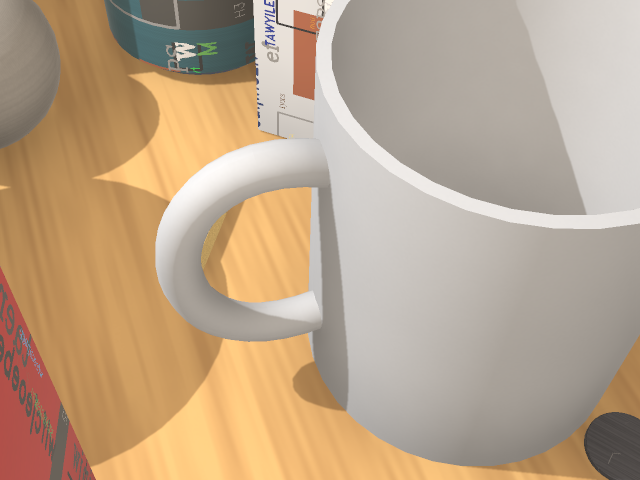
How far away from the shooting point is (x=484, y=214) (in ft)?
0.47

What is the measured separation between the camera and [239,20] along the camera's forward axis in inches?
11.19

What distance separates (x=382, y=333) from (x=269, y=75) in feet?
0.37

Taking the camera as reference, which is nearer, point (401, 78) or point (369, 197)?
point (369, 197)

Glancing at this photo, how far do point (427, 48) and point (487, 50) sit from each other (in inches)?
0.64

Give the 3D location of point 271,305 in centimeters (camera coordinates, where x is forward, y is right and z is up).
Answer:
(21.2, -1.2, -1.6)

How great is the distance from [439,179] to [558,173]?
35mm

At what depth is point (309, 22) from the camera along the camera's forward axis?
24.5 cm

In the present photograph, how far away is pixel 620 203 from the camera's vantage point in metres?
0.22

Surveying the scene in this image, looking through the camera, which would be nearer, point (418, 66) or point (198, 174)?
point (198, 174)

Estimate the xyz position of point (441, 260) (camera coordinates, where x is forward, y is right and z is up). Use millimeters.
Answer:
(155, 22, -4)

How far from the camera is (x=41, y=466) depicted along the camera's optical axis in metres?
0.16

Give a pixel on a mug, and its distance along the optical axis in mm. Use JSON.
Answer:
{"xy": [431, 264], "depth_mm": 158}

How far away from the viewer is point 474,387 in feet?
0.61

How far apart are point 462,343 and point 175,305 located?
0.212ft

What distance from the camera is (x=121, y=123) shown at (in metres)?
0.29

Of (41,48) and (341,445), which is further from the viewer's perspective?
(41,48)

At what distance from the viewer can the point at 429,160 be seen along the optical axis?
9.69 inches
